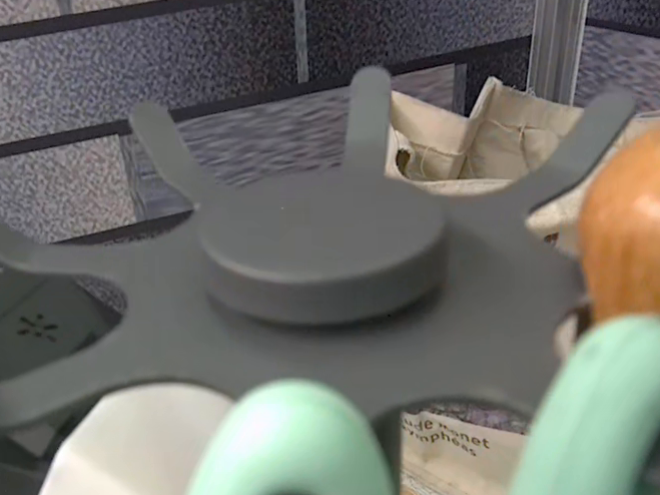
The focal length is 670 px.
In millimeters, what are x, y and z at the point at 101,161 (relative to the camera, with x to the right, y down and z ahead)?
(-214, -71, 628)

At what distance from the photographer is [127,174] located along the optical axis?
2.111ft

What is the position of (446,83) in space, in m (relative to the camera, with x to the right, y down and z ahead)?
(0.116, -0.151, 0.766)

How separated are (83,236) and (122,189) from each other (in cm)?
5.7

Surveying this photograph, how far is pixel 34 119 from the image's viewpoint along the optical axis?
0.591 meters

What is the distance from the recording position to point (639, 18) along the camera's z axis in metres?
0.711

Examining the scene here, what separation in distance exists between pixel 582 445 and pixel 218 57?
2.050 ft

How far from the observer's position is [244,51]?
25.82 inches

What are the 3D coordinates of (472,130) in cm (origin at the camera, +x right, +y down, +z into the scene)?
(11.0, -8.1, 58.4)

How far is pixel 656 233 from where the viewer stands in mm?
68

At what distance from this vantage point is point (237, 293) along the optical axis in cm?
7.7

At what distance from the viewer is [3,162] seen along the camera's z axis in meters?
0.589

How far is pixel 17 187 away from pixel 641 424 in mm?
627

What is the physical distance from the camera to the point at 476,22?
75.6cm

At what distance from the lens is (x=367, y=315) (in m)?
0.078
